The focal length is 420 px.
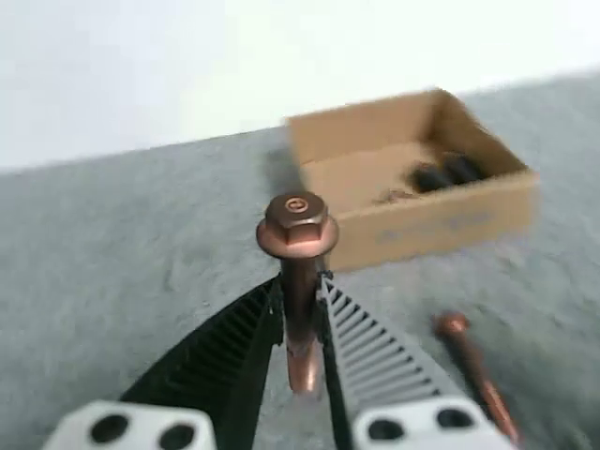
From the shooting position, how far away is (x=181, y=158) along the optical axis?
18.43 inches

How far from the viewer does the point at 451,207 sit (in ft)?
0.935

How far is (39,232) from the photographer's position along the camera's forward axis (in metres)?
0.389

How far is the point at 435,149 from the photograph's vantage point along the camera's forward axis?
409mm

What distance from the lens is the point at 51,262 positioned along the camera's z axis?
354mm

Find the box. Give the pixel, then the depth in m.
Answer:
[412,179], 0.395 m

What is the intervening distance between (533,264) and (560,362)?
8.0 centimetres

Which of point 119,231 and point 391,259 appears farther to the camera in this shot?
point 119,231

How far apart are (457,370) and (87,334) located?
242 mm

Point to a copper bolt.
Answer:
(297, 272)

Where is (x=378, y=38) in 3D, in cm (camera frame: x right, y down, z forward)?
(7.9, -18.9, 43.3)

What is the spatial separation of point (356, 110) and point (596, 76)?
1.146ft

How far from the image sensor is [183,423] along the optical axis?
0.072m

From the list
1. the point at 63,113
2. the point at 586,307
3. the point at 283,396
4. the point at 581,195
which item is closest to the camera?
the point at 283,396

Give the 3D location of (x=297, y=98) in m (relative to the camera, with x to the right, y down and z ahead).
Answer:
(-0.003, -0.136, 0.460)

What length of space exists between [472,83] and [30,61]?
1.494ft

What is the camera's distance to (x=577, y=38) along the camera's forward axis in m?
0.463

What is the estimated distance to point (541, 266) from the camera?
30.6 centimetres
